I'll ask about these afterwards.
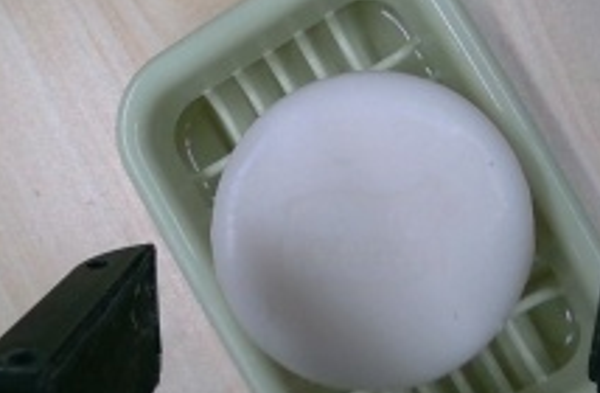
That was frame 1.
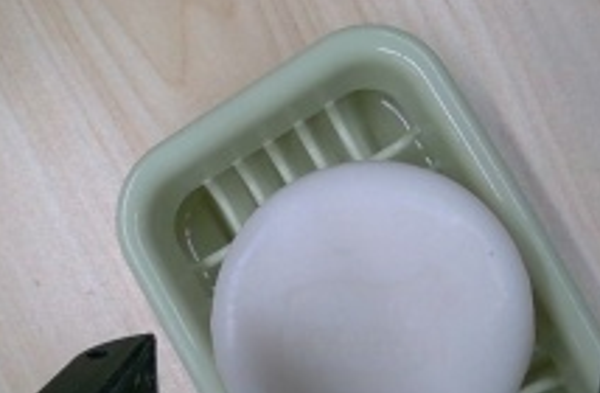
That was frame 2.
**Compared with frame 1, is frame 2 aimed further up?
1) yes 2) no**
1)

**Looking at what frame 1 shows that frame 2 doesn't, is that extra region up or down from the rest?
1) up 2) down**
2)

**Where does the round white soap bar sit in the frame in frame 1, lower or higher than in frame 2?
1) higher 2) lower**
1)

